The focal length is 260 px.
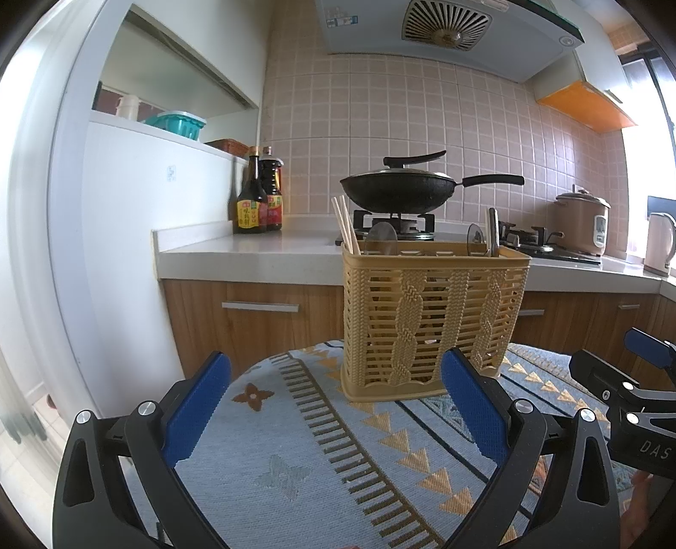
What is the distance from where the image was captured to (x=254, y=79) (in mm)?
754

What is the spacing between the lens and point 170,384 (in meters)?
0.441

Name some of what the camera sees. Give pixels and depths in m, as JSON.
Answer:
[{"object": "round table", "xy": [294, 458], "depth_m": 0.167}, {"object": "black wok", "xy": [399, 193], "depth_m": 0.572}, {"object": "tan woven-plastic utensil basket", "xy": [433, 321], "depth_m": 0.212}]

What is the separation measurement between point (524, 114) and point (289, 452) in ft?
4.498

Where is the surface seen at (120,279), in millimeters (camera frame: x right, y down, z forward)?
(-363, 6, 328)

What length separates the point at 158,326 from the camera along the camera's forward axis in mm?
431

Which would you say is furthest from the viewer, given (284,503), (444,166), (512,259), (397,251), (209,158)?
(444,166)

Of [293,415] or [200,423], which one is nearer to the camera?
[200,423]

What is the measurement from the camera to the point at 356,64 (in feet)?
2.651

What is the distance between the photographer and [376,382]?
0.231 meters

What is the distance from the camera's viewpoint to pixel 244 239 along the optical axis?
0.610m

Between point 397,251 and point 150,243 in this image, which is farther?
point 150,243

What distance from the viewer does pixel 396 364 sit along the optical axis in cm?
22.4

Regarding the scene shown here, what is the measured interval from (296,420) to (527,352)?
314 millimetres

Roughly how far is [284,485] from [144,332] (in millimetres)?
408

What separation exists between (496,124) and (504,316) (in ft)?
3.361

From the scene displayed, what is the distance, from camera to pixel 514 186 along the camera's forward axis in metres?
0.874

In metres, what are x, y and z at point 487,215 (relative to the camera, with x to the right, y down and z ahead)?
(0.176, -0.071, 0.268)
